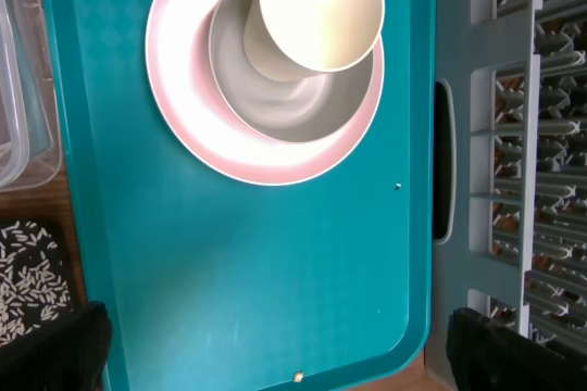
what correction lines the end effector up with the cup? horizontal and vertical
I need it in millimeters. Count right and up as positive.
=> [+17, +65]
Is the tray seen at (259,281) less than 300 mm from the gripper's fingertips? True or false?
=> true
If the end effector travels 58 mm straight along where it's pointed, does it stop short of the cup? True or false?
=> true
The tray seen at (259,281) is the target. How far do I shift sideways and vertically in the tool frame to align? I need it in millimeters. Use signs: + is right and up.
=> [-18, -130]
